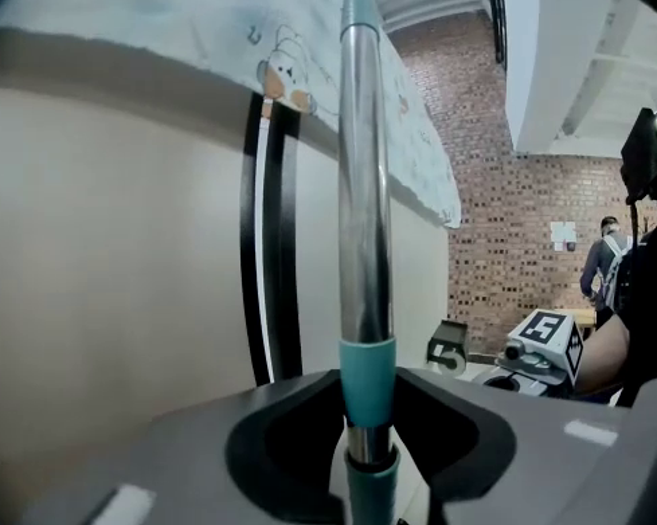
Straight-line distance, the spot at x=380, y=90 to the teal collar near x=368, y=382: 14.6 centimetres.
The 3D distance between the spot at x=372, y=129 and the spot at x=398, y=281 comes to 30.7 centimetres.
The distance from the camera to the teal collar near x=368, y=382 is 8.2 centimetres.
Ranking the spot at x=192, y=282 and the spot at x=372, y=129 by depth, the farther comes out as the spot at x=192, y=282.
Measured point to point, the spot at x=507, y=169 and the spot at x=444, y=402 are 261.8 centimetres apart.
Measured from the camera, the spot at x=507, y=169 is 155.9 centimetres away.
